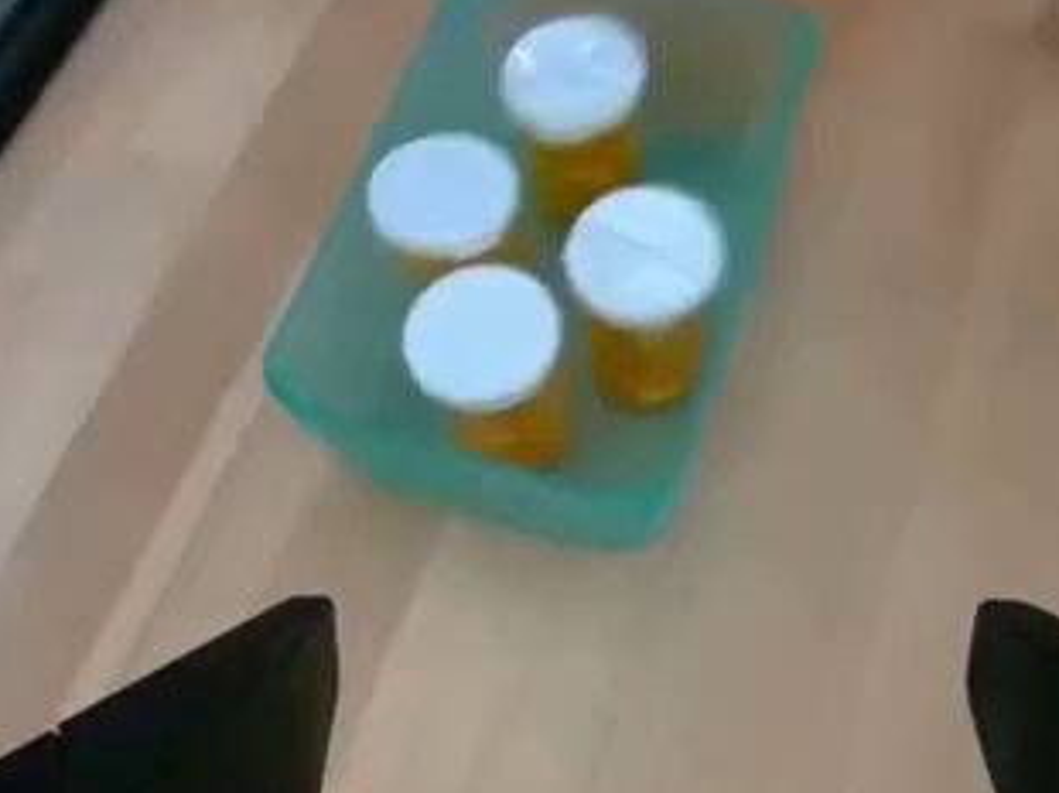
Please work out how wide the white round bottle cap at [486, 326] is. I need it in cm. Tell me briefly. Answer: Looks like 4 cm.
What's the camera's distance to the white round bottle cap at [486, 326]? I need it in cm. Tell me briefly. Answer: About 32 cm.
